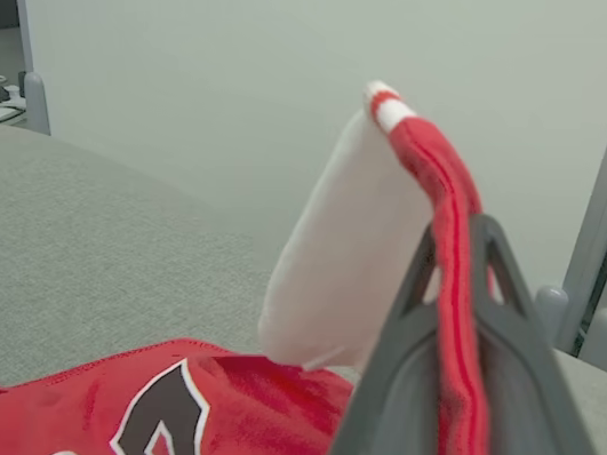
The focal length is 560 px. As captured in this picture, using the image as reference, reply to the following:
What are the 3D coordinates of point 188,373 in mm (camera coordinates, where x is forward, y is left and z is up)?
(241, 43, -56)

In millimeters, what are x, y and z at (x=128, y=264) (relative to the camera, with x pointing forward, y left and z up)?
(405, 108, -23)

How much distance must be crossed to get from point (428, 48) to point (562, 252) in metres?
0.275

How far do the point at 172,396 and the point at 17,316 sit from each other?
15.8 cm

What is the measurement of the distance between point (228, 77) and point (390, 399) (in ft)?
2.579

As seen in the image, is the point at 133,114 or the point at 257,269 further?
the point at 133,114

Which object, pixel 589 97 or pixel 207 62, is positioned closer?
pixel 589 97

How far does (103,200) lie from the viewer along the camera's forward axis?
0.490m

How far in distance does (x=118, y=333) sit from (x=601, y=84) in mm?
453

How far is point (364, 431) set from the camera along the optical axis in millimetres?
64

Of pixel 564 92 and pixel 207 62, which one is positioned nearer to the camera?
pixel 564 92

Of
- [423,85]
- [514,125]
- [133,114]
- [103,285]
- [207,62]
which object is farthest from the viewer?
[133,114]

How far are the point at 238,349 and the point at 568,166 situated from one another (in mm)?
394

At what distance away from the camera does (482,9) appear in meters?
0.542

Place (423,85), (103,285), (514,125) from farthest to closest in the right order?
(423,85), (514,125), (103,285)

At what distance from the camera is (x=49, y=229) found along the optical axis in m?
0.439

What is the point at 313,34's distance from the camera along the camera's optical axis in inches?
27.30

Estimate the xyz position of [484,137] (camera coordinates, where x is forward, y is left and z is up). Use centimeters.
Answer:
(59.2, -19.5, 10.0)

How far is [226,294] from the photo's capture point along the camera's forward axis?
38.1cm

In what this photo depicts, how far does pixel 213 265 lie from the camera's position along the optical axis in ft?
1.355

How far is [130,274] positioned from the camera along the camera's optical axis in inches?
15.54

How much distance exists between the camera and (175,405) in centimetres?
22.8

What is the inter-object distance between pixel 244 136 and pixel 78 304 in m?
0.505
